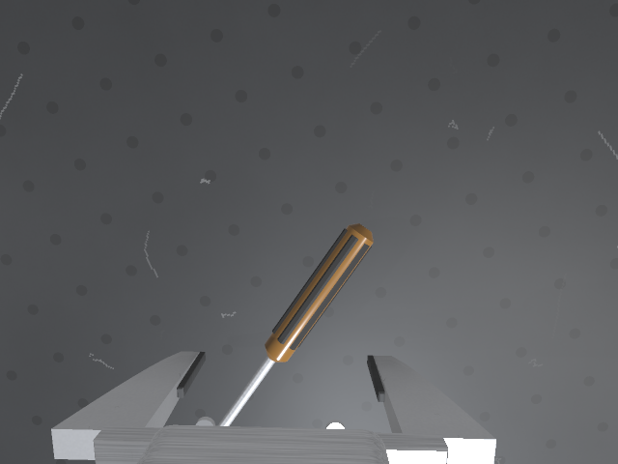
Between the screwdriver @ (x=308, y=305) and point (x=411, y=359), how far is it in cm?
5.7 cm
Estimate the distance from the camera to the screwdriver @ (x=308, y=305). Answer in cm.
13.9 cm
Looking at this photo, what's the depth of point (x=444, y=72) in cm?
13.7 cm
